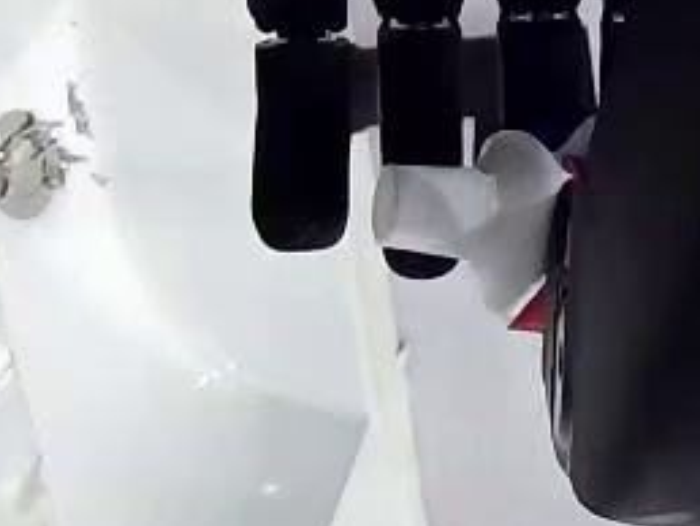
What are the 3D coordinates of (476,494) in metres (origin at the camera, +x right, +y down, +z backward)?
(0.116, 0.208, -0.779)

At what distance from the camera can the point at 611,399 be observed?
66 mm

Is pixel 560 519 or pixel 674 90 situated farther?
pixel 560 519

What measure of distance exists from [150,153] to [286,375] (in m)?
0.175

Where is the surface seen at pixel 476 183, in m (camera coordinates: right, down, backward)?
(0.020, -0.013, -0.130)

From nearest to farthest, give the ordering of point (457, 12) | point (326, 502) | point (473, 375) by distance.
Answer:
1. point (457, 12)
2. point (326, 502)
3. point (473, 375)

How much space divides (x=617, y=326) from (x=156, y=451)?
498mm

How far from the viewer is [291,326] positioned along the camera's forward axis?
610 millimetres

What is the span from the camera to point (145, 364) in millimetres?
562

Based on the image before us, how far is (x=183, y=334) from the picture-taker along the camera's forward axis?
591mm

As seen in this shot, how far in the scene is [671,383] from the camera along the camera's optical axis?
58mm

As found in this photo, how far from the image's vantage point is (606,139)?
0.193 feet

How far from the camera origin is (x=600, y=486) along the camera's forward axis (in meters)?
0.077

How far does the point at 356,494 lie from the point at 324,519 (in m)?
0.044

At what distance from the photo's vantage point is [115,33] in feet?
1.787

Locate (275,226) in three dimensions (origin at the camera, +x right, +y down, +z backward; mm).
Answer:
(-12, -7, -149)

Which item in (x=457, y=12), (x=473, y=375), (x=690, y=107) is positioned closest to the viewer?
(x=690, y=107)

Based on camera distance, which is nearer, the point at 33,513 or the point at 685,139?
the point at 685,139

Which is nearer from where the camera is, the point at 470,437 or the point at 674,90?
the point at 674,90

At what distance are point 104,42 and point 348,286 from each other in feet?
0.726

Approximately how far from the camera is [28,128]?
0.505m

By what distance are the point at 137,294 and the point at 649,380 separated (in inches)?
21.11

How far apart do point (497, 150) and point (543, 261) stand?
2.0cm
